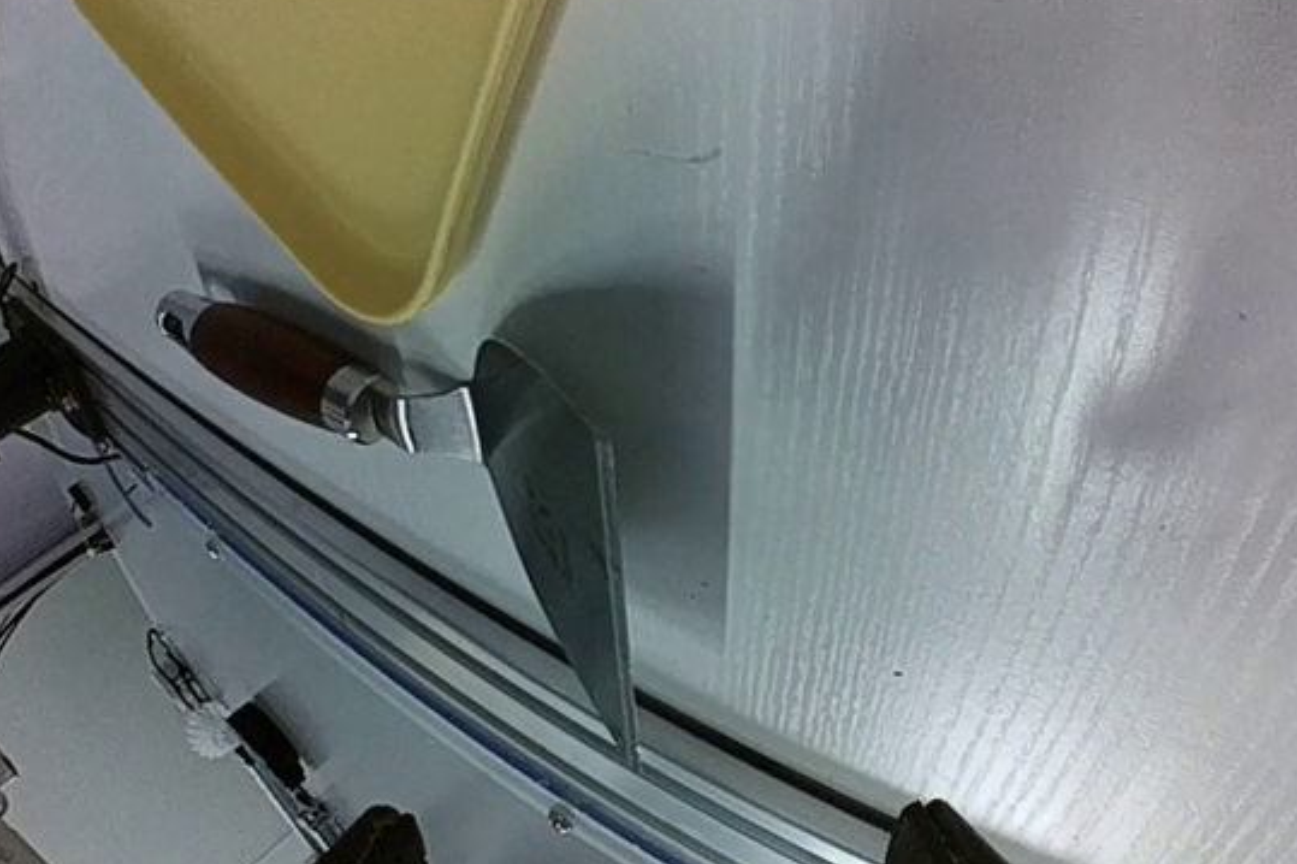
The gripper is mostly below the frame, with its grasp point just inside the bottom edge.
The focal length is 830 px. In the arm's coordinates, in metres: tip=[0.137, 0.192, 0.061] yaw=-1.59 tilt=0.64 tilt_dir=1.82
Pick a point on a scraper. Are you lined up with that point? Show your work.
Scraper: pixel (506, 419)
Spot straight below the gripper: (904, 536)
Error right in the picture ~ -0.075 m
Error up in the picture ~ 0.005 m
Picture right, in the arm's axes = (cos(yaw), sin(yaw)) = (cos(-1.59), sin(-1.59)) = (-0.019, -1.000)
Picture up, in the arm's axes = (-sin(yaw), cos(yaw)) = (1.000, -0.019)
Move = error right * picture right + error up * picture up = -0.075 * (-0.019, -1.000) + 0.005 * (1.000, -0.019) = (0.006, 0.075) m
New position = tip + move = (0.137, 0.192) + (0.006, 0.075) = (0.143, 0.267) m
Length of the move = sqrt(0.006**2 + 0.075**2) = 0.075 m
Lined up (within 0.02 m)? 0.075 >= 0.02, so no
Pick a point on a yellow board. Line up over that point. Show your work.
Yellow board: pixel (326, 10)
Spot straight below the gripper: (904, 536)
Error right in the picture ~ -0.138 m
Error up in the picture ~ 0.080 m
Picture right, in the arm's axes = (cos(yaw), sin(yaw)) = (cos(-1.59), sin(-1.59)) = (-0.019, -1.000)
Picture up, in the arm's axes = (-sin(yaw), cos(yaw)) = (1.000, -0.019)
Move = error right * picture right + error up * picture up = -0.138 * (-0.019, -1.000) + 0.080 * (1.000, -0.019) = (0.083, 0.136) m
New position = tip + move = (0.137, 0.192) + (0.083, 0.136) = (0.220, 0.328) m
Length of the move = sqrt(0.083**2 + 0.136**2) = 0.159 m
Already lined up (within 0.02 m)? 0.159 >= 0.02, so no
